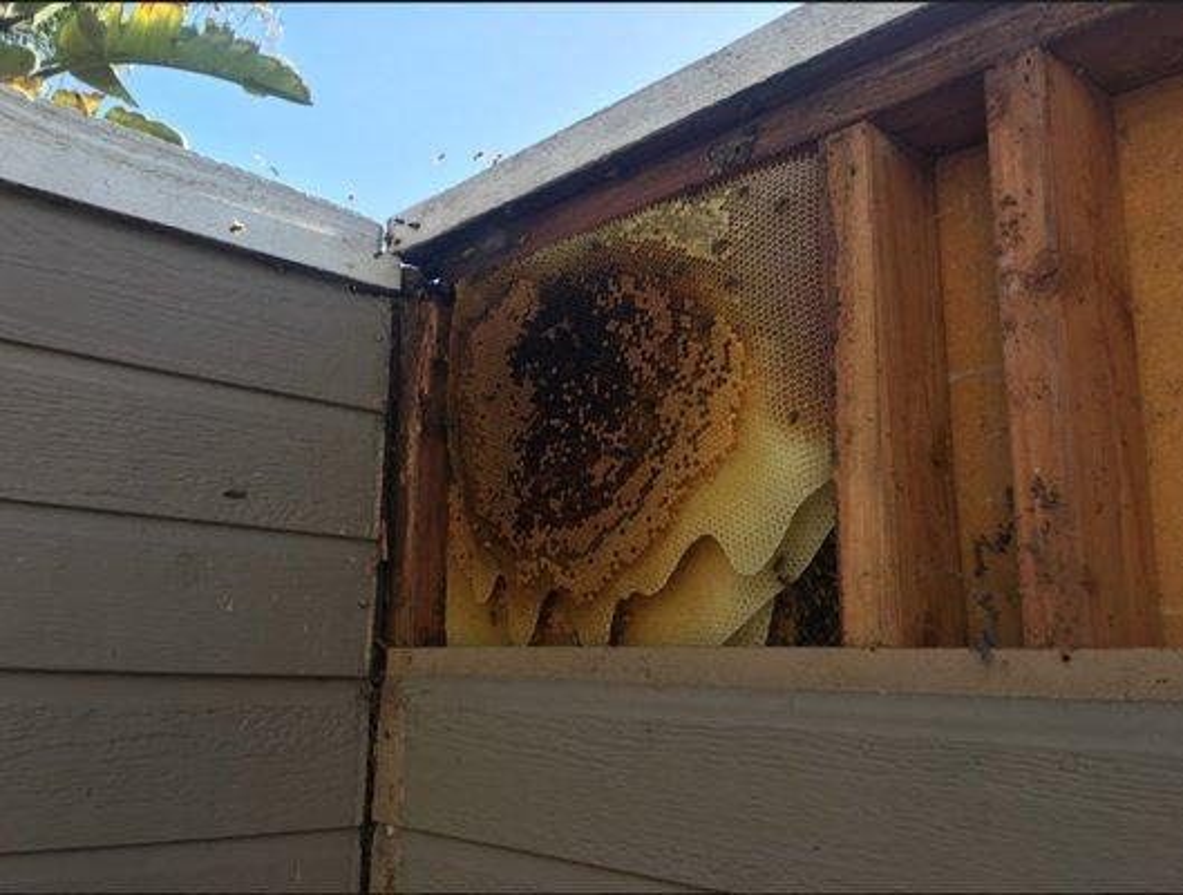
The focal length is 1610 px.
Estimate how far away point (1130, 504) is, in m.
1.129
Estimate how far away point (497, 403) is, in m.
1.516
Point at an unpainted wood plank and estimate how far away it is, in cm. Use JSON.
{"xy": [1067, 361], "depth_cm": 112.0}
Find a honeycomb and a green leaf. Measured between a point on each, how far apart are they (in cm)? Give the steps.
Honeycomb: pixel (645, 421), depth ~ 136.7 cm
Green leaf: pixel (146, 126), depth ~ 221.7 cm
Gap across the image ~ 78.0 cm
Depth gap = 221.7 - 136.7 = 85.0 cm
Distance = sqrt(gap across the image**2 + depth gap**2) = sqrt(78.0**2 + 85.0**2) = 115.4 cm
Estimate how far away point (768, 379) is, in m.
1.291
